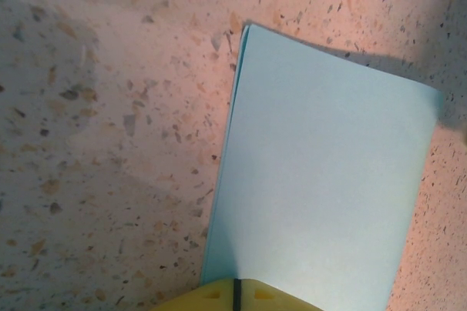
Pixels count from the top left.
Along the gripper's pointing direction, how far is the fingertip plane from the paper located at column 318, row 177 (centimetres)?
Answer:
2.6
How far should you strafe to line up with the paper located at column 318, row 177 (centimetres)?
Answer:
right by 2.7
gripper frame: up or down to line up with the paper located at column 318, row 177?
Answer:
up
